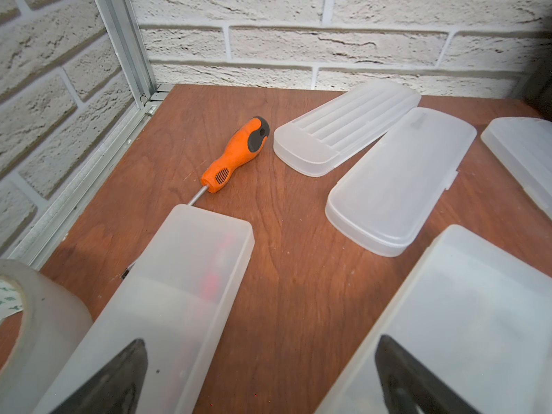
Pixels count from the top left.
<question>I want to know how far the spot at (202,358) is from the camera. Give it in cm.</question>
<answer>12.4</answer>
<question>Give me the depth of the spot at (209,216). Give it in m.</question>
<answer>0.181</answer>
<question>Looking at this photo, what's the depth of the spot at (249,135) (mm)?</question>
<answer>247</answer>
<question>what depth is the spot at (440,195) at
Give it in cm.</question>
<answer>23.7</answer>
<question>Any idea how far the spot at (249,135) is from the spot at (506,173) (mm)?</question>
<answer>279</answer>
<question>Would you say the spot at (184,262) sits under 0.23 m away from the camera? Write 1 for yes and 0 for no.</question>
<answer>1</answer>
